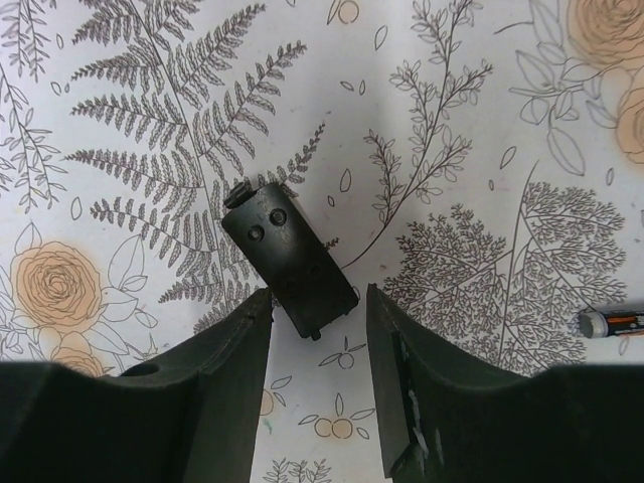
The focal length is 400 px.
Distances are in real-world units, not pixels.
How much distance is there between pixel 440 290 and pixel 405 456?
3.28 inches

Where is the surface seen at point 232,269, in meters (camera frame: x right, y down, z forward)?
(-0.036, 0.009, 0.158)

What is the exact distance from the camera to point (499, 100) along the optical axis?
5.45 inches

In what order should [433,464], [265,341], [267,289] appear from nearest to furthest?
[433,464] → [265,341] → [267,289]

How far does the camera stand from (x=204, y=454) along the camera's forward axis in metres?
0.07

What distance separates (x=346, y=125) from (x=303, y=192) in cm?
2.9

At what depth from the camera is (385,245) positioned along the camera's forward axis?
5.96 inches

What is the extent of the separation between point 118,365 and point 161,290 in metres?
0.04

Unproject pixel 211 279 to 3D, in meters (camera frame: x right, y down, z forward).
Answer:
(-0.045, 0.013, 0.159)

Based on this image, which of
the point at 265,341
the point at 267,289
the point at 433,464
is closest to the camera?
the point at 433,464

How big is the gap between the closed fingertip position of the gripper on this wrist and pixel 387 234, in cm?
3.5

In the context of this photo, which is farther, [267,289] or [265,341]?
[267,289]

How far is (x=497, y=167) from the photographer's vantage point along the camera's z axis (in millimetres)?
143

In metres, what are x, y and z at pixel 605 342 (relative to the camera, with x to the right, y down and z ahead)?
(0.110, 0.038, 0.152)

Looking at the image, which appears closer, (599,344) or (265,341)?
(265,341)

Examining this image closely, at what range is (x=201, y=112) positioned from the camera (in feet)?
0.48

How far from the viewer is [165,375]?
68 mm

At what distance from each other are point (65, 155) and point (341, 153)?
0.355ft

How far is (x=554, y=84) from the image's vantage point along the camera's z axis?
13.6cm

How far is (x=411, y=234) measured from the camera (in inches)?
5.90

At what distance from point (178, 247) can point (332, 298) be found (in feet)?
0.21

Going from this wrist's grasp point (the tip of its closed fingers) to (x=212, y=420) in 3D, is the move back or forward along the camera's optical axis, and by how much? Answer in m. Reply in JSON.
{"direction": "back", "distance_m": 0.080}

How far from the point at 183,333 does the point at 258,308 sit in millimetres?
63

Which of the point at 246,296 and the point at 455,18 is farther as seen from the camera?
the point at 246,296

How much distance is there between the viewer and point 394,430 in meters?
0.09

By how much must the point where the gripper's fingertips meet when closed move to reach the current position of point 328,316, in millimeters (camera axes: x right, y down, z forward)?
(4, 8, 5)

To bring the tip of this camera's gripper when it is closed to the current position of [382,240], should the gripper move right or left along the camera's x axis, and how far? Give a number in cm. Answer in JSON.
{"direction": "right", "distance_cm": 2.4}
